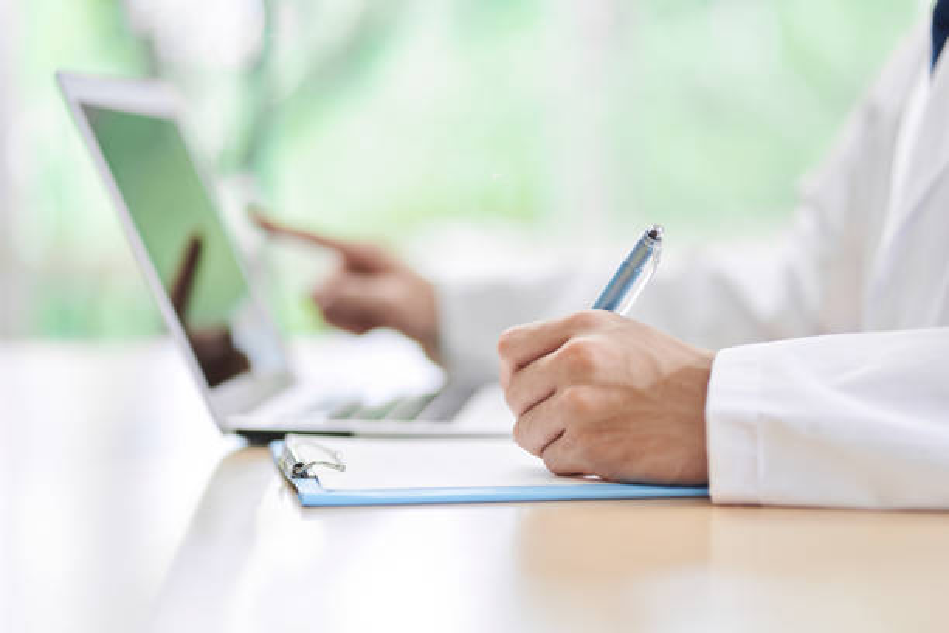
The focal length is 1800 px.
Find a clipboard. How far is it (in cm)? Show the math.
Pixel: (434, 472)
Endpoints: (276, 463), (707, 491)
Size in the image = sqrt((707 - 276)^2 + (491 - 463)^2) = 432 px
Physical size: about 22.7 cm
Depth = focal length * physical size / size in the image = 1800 * 22.7 / 432 = 94.6 cm
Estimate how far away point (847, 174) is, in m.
1.597
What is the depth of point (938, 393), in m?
0.913
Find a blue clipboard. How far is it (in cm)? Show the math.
Pixel: (478, 492)
Endpoints: (289, 480), (707, 495)
Size in the image = sqrt((707 - 289)^2 + (495 - 480)^2) = 418 px
Physical size: about 21.0 cm
Depth = focal length * physical size / size in the image = 1800 * 21.0 / 418 = 90.4 cm
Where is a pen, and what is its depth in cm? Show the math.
Pixel: (633, 273)
Endpoints: (610, 311), (661, 227)
Size in the image = sqrt((661 - 610)^2 + (311 - 227)^2) = 98 px
Physical size: about 5.4 cm
Depth = focal length * physical size / size in the image = 1800 * 5.4 / 98 = 99.2 cm
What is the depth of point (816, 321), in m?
1.578
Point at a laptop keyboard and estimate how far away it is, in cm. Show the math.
Pixel: (400, 407)
Endpoints: (301, 411), (470, 396)
Size in the image = sqrt((470 - 301)^2 + (411 - 396)^2) = 170 px
Physical size: about 11.6 cm
Depth = focal length * physical size / size in the image = 1800 * 11.6 / 170 = 122.8 cm
